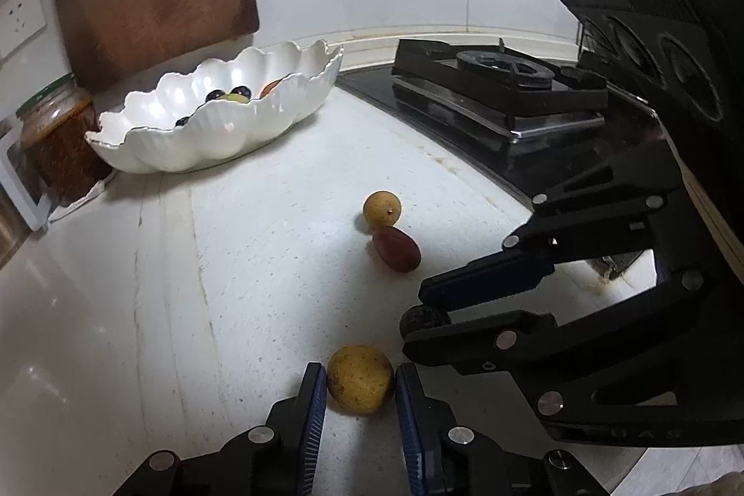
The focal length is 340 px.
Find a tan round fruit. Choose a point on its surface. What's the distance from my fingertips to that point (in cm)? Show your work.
Where the fingertips would meet: pixel (358, 374), depth ≈ 13.1 cm
Tan round fruit: pixel (359, 370), depth ≈ 11.6 cm
Forward = object depth - fingertip depth = 11.6 - 13.1 = -1.5 cm
Right of the fingertips ≈ 0.0 cm
Down from the fingertips ≈ -0.5 cm
Distance = sqrt(forward^2 + right^2 + down^2) = sqrt((-1.5)^2 + 0.0^2 + (-0.5)^2) = 1.6 cm
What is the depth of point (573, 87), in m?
0.290
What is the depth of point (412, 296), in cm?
16.5
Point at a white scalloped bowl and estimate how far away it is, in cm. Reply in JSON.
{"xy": [138, 139], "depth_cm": 19.1}
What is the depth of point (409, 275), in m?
0.173
